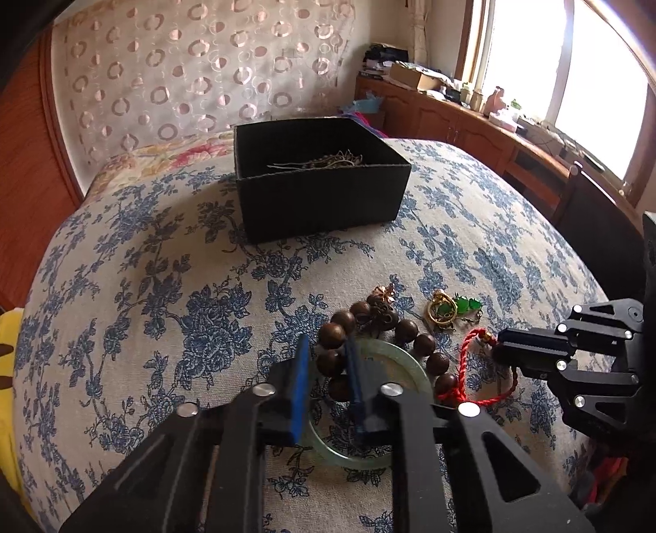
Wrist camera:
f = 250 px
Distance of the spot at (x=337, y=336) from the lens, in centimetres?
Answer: Roughly 12.1 centimetres from the viewpoint.
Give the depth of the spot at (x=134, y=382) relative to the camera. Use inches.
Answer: 4.3 inches or so.
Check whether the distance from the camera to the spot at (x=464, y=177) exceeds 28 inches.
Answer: no
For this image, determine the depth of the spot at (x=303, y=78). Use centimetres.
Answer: I'd say 152.7 centimetres.
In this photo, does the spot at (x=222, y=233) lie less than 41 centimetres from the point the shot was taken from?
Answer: yes
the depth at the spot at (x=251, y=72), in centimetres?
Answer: Close to 135.0 centimetres.
